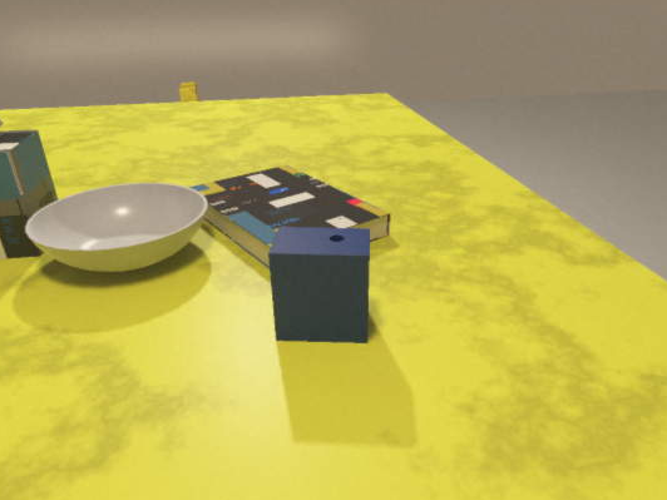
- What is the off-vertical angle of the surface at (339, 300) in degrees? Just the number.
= 0
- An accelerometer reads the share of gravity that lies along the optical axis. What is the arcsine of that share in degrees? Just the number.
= 27
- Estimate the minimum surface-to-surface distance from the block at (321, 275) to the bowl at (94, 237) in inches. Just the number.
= 4.3
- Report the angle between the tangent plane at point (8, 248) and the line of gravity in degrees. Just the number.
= 0
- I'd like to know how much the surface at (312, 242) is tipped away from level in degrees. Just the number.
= 0
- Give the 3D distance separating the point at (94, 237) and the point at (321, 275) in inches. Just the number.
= 11.5
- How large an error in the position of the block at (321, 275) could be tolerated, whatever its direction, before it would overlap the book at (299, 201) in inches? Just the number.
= 2.2
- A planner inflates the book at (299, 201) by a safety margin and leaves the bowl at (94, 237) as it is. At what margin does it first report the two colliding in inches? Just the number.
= 0.7
